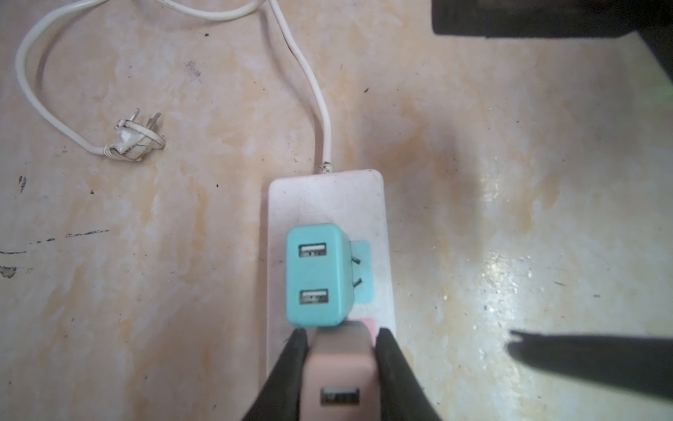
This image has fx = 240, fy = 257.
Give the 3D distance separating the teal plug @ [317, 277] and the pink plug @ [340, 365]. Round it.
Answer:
3 cm
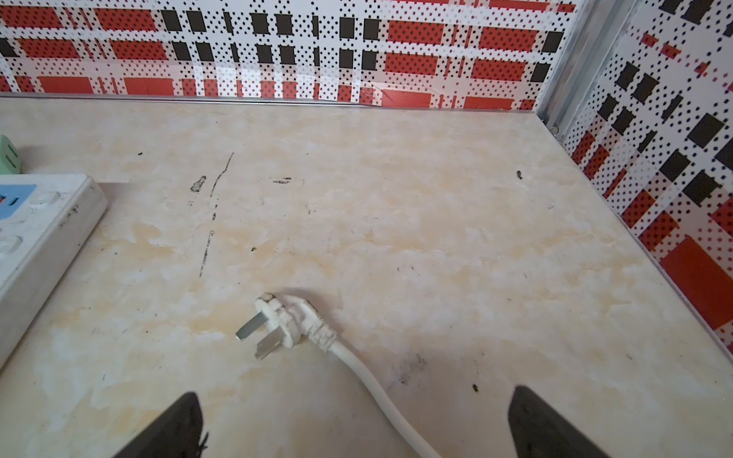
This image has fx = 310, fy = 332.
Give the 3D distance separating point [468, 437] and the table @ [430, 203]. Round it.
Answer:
17 cm
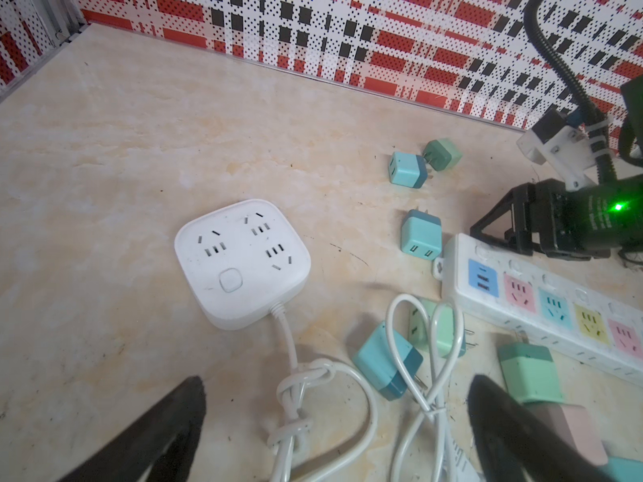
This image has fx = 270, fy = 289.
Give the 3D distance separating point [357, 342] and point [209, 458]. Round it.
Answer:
13 cm
